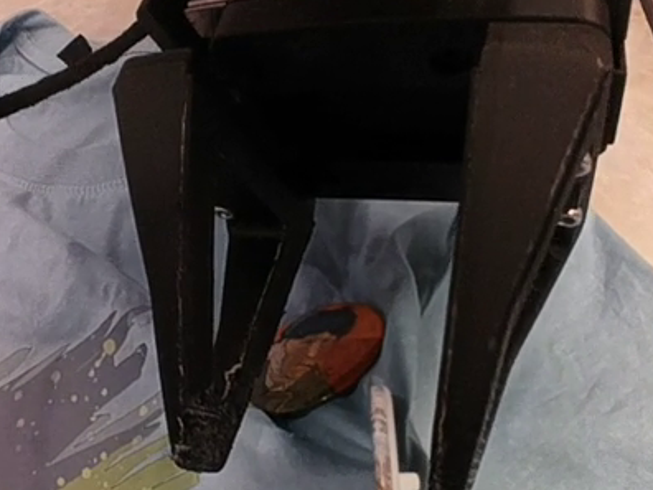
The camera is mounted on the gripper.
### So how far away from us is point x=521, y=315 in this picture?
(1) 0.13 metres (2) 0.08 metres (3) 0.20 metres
(2) 0.08 metres

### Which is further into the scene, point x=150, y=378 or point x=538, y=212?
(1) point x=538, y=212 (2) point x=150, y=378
(2) point x=150, y=378

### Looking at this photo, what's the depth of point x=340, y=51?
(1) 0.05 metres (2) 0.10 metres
(2) 0.10 metres

